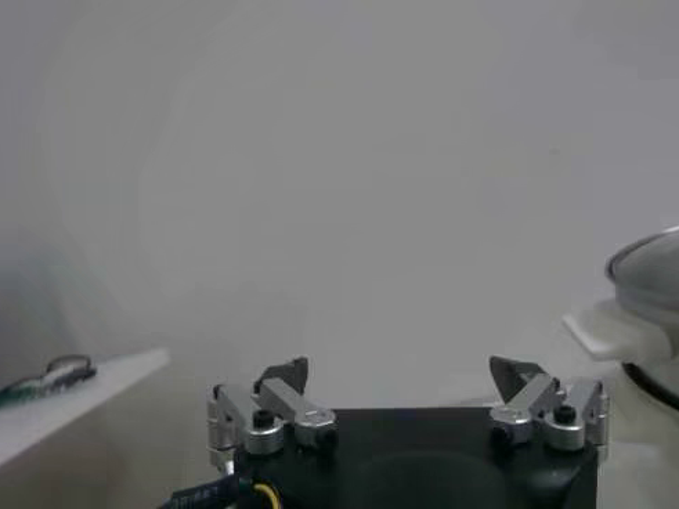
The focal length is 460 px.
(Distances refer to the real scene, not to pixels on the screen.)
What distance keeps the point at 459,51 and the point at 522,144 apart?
15.1 cm

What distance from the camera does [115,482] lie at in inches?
31.37

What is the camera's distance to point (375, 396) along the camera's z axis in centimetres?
68.4

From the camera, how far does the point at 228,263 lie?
0.710 metres

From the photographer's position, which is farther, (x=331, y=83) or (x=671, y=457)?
(x=331, y=83)

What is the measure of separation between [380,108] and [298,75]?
0.423ft

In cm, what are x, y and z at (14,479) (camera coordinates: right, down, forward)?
(-57.1, 39.6, 84.1)

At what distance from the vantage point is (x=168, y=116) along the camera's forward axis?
705 mm

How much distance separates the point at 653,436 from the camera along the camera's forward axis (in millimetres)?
272

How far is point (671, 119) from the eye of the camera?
0.553 metres

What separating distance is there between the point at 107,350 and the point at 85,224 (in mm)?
207

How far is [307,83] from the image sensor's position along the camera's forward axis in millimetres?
654

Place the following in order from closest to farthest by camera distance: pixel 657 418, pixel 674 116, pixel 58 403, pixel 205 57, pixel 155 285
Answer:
1. pixel 657 418
2. pixel 58 403
3. pixel 674 116
4. pixel 205 57
5. pixel 155 285

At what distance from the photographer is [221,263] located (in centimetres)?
71.3

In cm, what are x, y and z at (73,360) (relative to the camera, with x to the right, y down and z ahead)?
(-36.3, 14.5, 64.9)

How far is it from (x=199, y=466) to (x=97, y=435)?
188 mm

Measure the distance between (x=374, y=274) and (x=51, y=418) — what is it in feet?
1.343

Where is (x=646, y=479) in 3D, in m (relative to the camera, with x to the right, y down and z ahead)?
(0.289, 0.211, 0.399)

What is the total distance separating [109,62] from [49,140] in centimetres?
16.0

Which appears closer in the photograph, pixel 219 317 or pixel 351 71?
pixel 351 71

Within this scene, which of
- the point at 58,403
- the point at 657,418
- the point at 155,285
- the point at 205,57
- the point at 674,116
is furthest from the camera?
the point at 155,285

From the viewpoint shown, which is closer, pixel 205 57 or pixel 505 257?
pixel 505 257

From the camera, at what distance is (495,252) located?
0.625m
